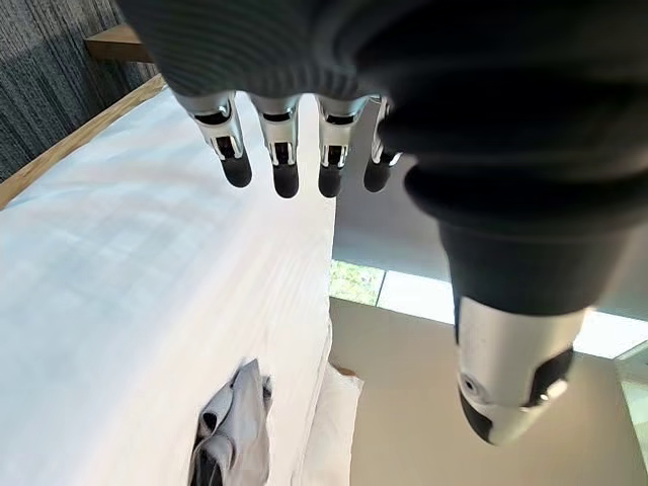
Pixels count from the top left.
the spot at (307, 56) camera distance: 0.06m
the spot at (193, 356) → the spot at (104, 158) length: 0.23m
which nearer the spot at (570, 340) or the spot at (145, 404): the spot at (570, 340)
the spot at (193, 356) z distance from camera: 0.29m
